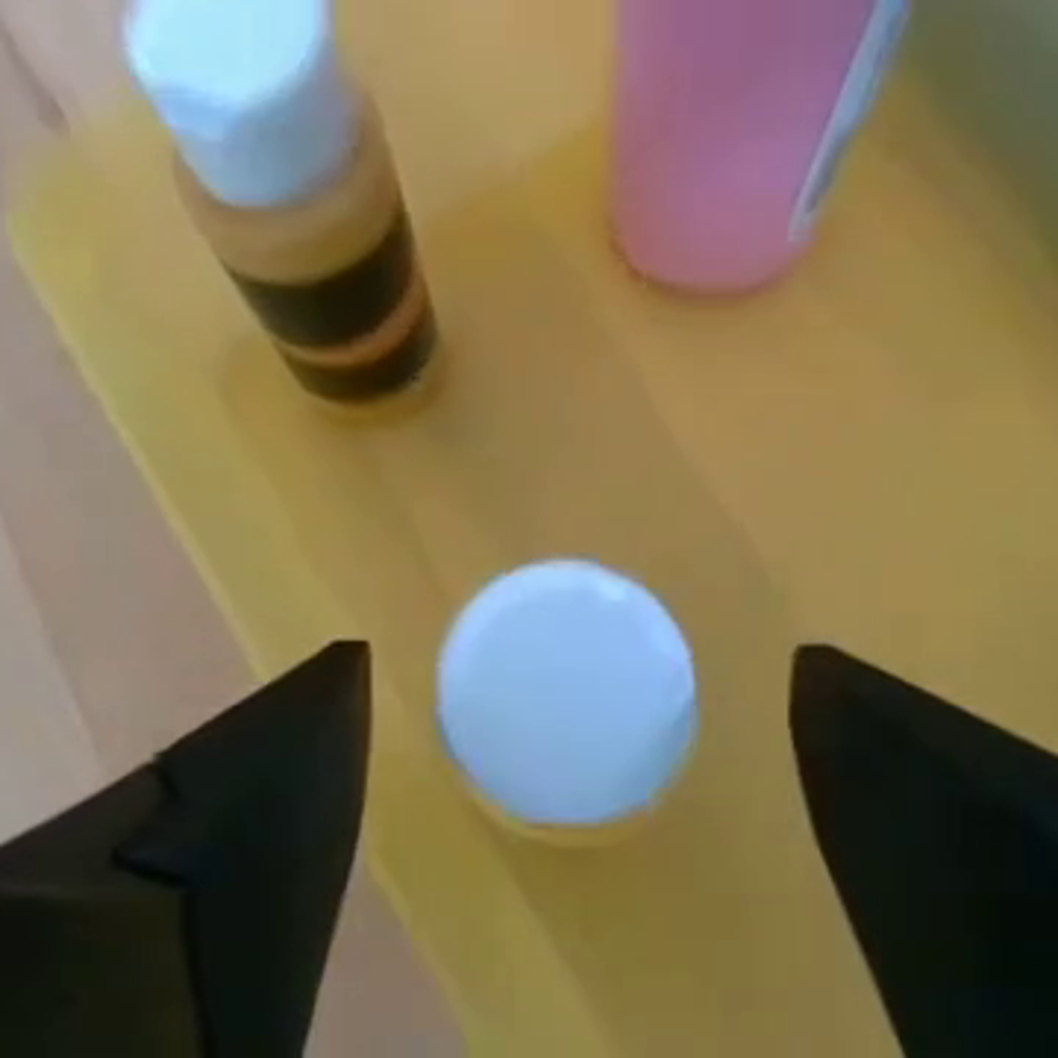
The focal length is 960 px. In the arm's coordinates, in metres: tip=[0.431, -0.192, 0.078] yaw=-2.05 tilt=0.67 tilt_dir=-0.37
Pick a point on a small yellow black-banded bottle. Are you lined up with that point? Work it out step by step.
Small yellow black-banded bottle: pixel (286, 166)
Going straight down, the gripper lands at: (593, 684)
Gap right in the image ≈ -0.041 m
Gap up in the image ≈ 0.072 m
Image right, in the arm's axes = (cos(yaw), sin(yaw)) = (cos(-2.05), sin(-2.05)) = (-0.461, -0.887)
Image up, in the arm's axes = (-sin(yaw), cos(yaw)) = (0.887, -0.461)
Move = gap right × image right + gap up × image up = -0.041 × (-0.461, -0.887) + 0.072 × (0.887, -0.461) = (0.083, 0.003) m
New position = tip + move = (0.431, -0.192) + (0.083, 0.003) = (0.514, -0.189) m
Length of the move = √(0.083² + 0.003²) = 0.083 m
Lined up (within 0.02 m)? 0.083 ≥ 0.02, so no
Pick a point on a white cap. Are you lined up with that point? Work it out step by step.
White cap: pixel (233, 63)
Going straight down, the gripper lands at: (593, 684)
Gap right in the image ≈ -0.045 m
Gap up in the image ≈ 0.077 m
Image right, in the arm's axes = (cos(yaw), sin(yaw)) = (cos(-2.05), sin(-2.05)) = (-0.461, -0.887)
Image up, in the arm's axes = (-sin(yaw), cos(yaw)) = (0.887, -0.461)
Move = gap right × image right + gap up × image up = -0.045 × (-0.461, -0.887) + 0.077 × (0.887, -0.461) = (0.089, 0.004) m
New position = tip + move = (0.431, -0.192) + (0.089, 0.004) = (0.520, -0.188) m
Length of the move = √(0.089² + 0.004²) = 0.089 m
Lined up (within 0.02 m)? 0.089 ≥ 0.02, so no
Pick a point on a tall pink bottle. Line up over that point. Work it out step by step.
Tall pink bottle: pixel (750, 74)
Going straight down, the gripper lands at: (593, 684)
Gap right in the image ≈ 0.027 m
Gap up in the image ≈ 0.097 m
Image right, in the arm's axes = (cos(yaw), sin(yaw)) = (cos(-2.05), sin(-2.05)) = (-0.461, -0.887)
Image up, in the arm's axes = (-sin(yaw), cos(yaw)) = (0.887, -0.461)
Move = gap right × image right + gap up × image up = 0.027 × (-0.461, -0.887) + 0.097 × (0.887, -0.461) = (0.074, -0.069) m
New position = tip + move = (0.431, -0.192) + (0.074, -0.069) = (0.505, -0.261) m
Length of the move = √(0.074² + (-0.069)²) = 0.101 m
Already lined up (within 0.02 m)? 0.101 ≥ 0.02, so no
